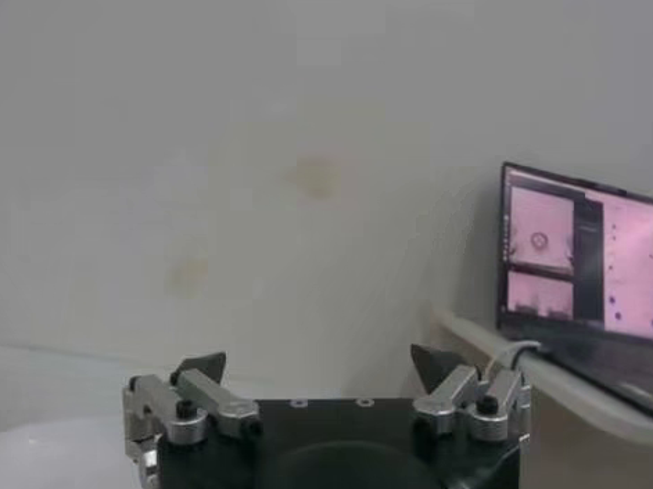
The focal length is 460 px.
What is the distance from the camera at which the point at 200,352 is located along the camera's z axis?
662mm

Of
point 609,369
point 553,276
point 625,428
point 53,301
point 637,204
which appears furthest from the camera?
point 637,204

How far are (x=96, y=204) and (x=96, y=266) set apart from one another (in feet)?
0.284

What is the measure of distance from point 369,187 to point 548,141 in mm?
317

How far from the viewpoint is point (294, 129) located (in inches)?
26.31

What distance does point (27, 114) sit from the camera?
58.3cm

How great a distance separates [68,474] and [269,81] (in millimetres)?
533

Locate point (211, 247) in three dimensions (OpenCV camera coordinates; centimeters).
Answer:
(-16.7, 0.4, 65.4)

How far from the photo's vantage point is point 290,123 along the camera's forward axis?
66.6cm

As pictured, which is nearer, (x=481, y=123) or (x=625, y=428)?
(x=625, y=428)

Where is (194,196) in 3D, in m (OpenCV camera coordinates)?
(-0.188, -0.069, 0.642)

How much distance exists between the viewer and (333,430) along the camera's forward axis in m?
0.150

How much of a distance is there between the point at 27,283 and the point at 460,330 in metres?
0.608

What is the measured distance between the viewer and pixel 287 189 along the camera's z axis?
26.53 inches

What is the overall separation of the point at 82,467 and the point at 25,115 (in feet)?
1.497

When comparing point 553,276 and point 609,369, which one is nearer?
point 609,369

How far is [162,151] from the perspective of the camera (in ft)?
2.056

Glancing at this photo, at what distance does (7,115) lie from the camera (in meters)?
0.578

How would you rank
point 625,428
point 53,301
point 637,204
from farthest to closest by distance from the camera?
point 637,204
point 53,301
point 625,428

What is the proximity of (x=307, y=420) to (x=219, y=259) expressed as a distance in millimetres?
527

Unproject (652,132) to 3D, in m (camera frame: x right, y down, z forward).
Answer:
(0.561, -0.194, 0.819)

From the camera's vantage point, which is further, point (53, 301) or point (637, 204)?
point (637, 204)

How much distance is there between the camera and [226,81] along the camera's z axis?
63.9 centimetres
